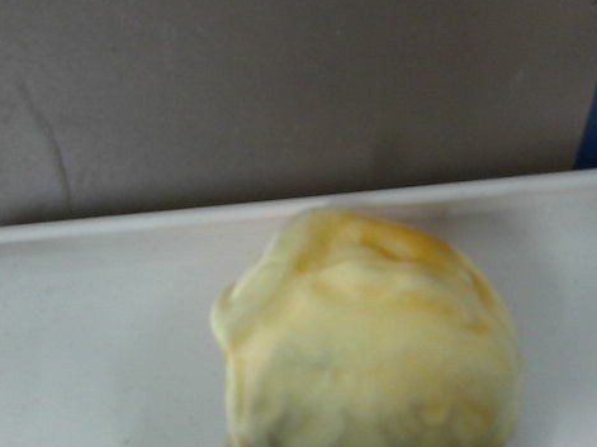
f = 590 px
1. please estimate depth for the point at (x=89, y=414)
approximately 160 mm
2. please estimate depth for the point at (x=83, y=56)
approximately 139 mm
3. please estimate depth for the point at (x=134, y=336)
approximately 154 mm
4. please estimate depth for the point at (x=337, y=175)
approximately 145 mm
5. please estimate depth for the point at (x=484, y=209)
approximately 144 mm
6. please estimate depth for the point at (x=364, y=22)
approximately 136 mm
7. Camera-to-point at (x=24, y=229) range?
approximately 145 mm
